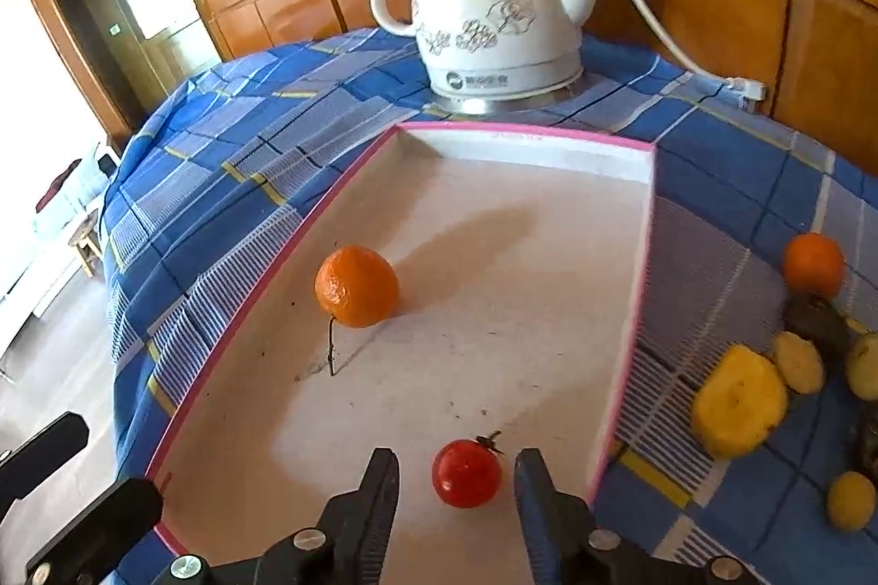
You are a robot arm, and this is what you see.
Prompt: How much jaw opening does the small red tomato require in centimeters? Answer in a sentence.
Response: To fit around the small red tomato, the fingers should spread 2.7 centimeters.

Prompt: how far is it the white ceramic kettle seen at [499, 22] to the orange seen at [357, 286]
Measure in centimeters. Answer in a sentence.
Response: The straight-line distance between the white ceramic kettle and the orange is 24.5 centimeters.

Prompt: Can you tell me which is farther away, the white ceramic kettle or the pink-rimmed white tray? Answer in a sentence.
Response: Comparing how far the white ceramic kettle and the pink-rimmed white tray are from the camera, the farther is the white ceramic kettle.

Prompt: Which is closest to the camera between the small red tomato and the orange? Answer in a sentence.
Response: In the depth comparison of the small red tomato and the orange, the closer one is the small red tomato.

Prompt: How far is the small red tomato seen at [466, 472] from the pink-rimmed white tray seen at [628, 349] in centimeters? Answer in a sentence.
Response: The pink-rimmed white tray lies at a distance from the small red tomato of about 7.7 centimeters.

